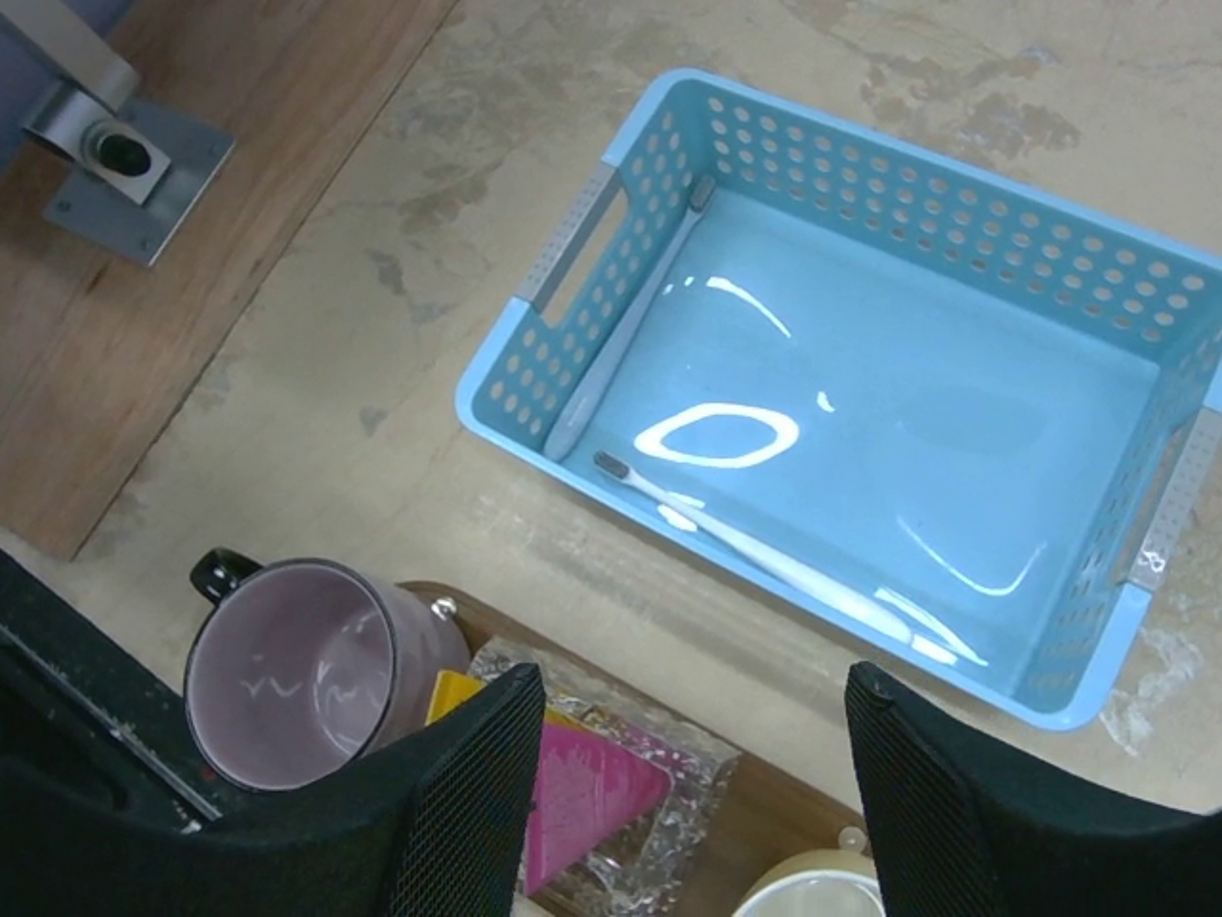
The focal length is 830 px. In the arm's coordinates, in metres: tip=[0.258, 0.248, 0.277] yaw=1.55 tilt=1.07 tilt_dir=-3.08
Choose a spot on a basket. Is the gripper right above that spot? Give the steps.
Basket: pixel (927, 367)
Going straight down, the gripper lands at: (785, 724)
Offset right in the image ≈ 0.081 m
Offset up in the image ≈ 0.177 m
Image right, in the arm's axes = (cos(yaw), sin(yaw)) = (cos(1.55), sin(1.55)) = (0.021, 1.000)
Image up, in the arm's axes = (-sin(yaw), cos(yaw)) = (-1.000, 0.021)
Move = offset right × image right + offset up × image up = 0.081 × (0.021, 1.000) + 0.177 × (-1.000, 0.021) = (-0.175, 0.085) m
New position = tip + move = (0.258, 0.248) + (-0.175, 0.085) = (0.083, 0.333) m
Length of the move = √((-0.175)² + 0.085²) = 0.195 m
Lined up (within 0.02 m)? 0.195 ≥ 0.02, so no
